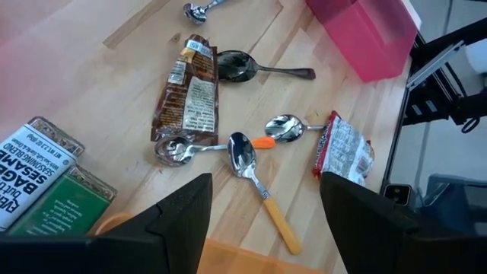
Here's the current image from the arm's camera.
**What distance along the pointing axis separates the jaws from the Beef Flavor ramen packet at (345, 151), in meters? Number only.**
0.27

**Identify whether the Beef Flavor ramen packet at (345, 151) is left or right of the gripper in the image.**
right

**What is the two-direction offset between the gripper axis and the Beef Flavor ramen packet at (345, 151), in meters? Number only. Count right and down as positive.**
0.15, 0.10

